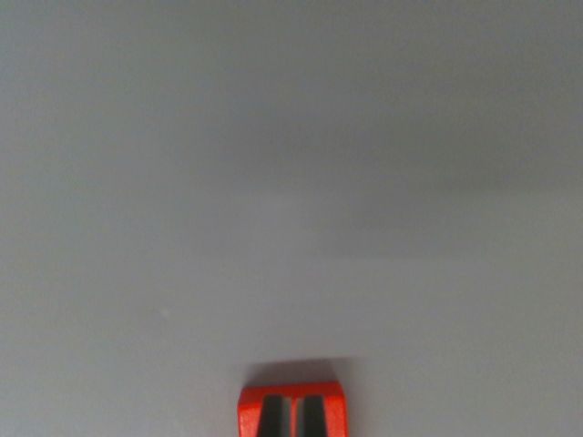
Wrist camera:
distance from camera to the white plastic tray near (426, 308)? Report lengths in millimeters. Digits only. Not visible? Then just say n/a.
n/a
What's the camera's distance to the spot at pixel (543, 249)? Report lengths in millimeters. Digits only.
251
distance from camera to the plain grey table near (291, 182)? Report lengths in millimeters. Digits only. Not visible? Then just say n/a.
247
